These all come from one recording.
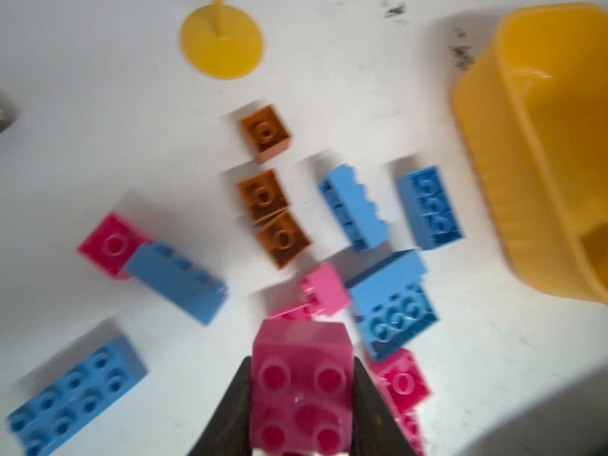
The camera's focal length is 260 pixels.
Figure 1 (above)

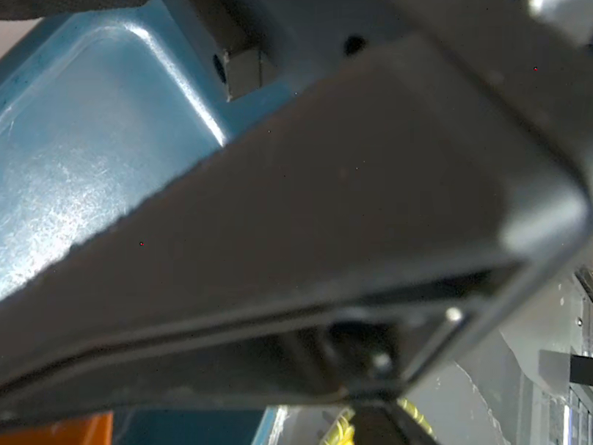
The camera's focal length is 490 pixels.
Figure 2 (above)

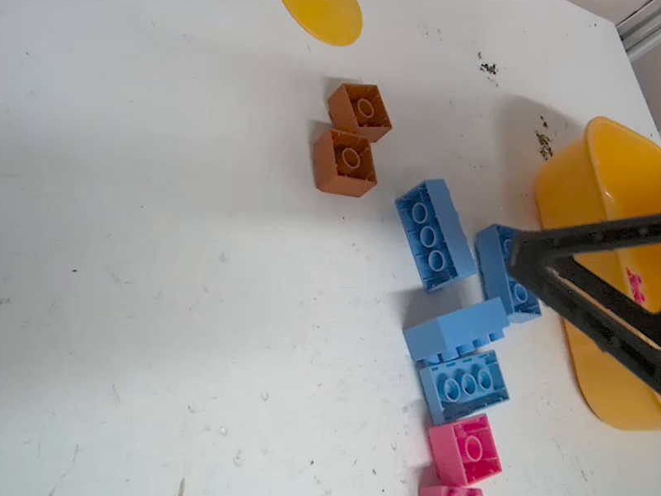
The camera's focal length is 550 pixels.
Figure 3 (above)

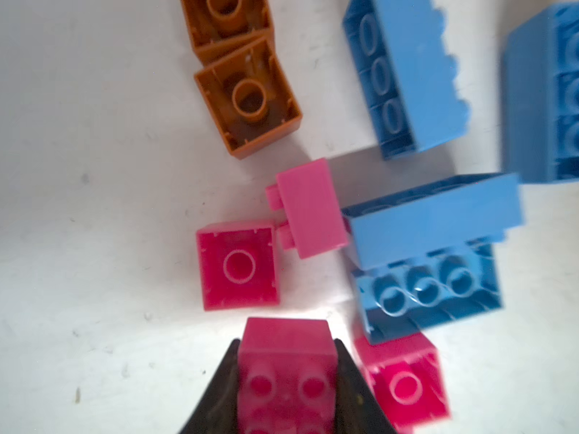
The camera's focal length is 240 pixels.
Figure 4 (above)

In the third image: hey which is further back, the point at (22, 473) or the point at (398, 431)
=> The point at (398, 431)
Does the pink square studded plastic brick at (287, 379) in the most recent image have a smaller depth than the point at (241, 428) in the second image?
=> Yep
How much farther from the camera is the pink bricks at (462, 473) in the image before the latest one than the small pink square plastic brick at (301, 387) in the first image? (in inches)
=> 8.8in
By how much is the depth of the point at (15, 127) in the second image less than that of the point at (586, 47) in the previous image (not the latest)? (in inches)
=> 19.3in
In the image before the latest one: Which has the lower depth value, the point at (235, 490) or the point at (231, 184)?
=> The point at (235, 490)
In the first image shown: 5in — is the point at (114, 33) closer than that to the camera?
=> Nope
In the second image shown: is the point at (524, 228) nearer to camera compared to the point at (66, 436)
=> Yep
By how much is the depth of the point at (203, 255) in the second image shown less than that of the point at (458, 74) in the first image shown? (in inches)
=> 9.0in
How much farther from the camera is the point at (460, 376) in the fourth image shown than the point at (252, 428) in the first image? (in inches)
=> 2.1in
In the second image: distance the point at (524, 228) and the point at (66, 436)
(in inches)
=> Around 2.9in
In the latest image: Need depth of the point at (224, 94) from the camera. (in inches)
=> Around 4.1in
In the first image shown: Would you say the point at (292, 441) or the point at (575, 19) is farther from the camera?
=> The point at (575, 19)
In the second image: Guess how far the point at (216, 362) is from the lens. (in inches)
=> Around 3.3in
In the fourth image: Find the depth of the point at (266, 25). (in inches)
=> Around 3.7in
